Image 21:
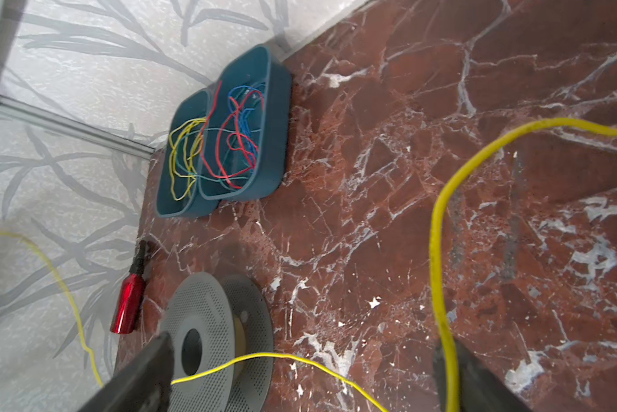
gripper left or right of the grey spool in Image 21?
right
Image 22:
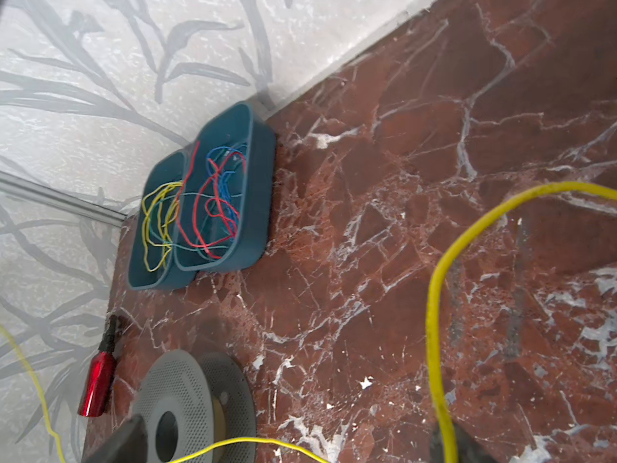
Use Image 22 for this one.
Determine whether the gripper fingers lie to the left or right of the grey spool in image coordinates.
right
